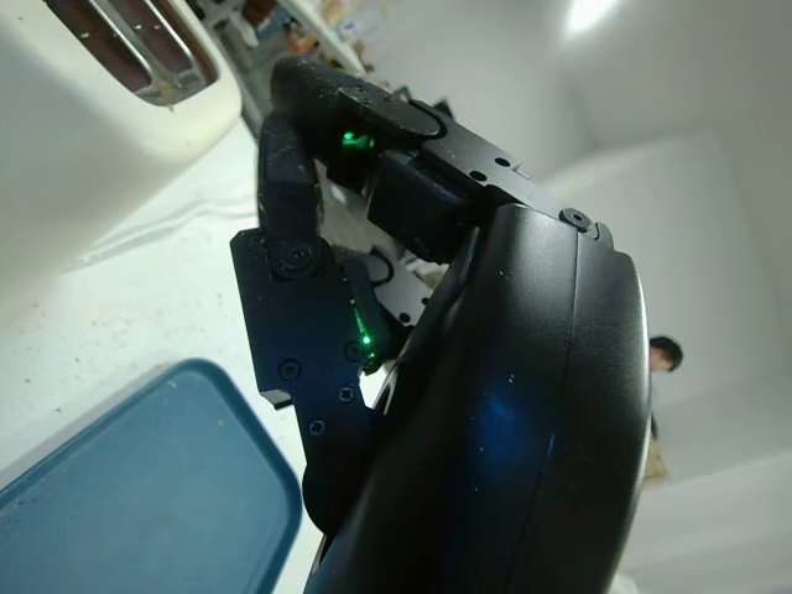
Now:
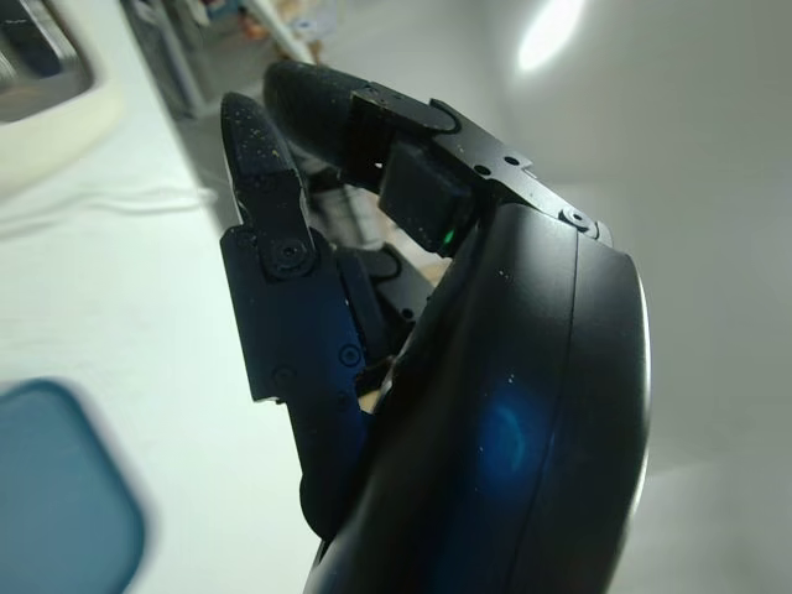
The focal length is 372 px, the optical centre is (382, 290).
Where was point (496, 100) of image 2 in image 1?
[554, 57]
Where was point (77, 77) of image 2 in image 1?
[202, 72]
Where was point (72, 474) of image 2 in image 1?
[224, 442]
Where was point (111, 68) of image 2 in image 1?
[223, 68]
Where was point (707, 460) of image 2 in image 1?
out of view
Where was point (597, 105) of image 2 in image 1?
[672, 39]
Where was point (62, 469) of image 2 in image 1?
[215, 438]
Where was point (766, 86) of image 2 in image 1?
out of view
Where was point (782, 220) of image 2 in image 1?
out of view
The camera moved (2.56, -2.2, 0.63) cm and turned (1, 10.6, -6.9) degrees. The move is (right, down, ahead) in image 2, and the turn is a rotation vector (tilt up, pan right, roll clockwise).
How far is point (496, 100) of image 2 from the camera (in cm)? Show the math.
In image 1: (554, 57)
Lens distortion: small
With the camera's turn undone = (554, 57) rotated by (-1, -10.6, 6.9) degrees = (499, 98)
Shift in x = 499 − 496 = 3 px, too small to triangulate
Estimated depth ≈ 259.6 cm
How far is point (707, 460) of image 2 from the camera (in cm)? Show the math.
In image 1: out of view, so can't triangulate
Estimated depth ≈ 224.7 cm
